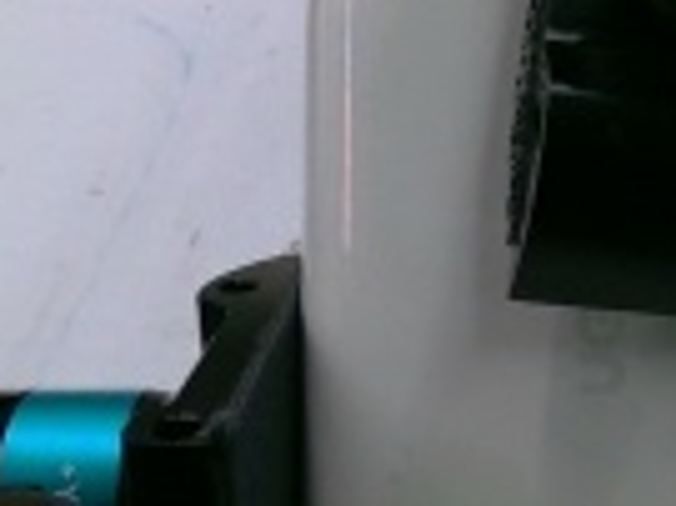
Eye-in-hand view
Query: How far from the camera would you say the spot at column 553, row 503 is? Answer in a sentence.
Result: That's 9.2 cm.
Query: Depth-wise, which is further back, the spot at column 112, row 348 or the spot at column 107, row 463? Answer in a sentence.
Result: The spot at column 112, row 348 is the farther one.
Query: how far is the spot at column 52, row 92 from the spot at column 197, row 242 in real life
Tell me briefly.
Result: About 8.7 cm, straight-line.
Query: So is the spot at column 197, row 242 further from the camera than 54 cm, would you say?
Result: no
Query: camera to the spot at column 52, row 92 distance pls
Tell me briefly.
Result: Estimated at 38.5 cm.
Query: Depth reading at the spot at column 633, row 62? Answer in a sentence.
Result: That's 7.9 cm.
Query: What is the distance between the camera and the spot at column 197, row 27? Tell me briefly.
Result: About 39.4 cm from the camera.
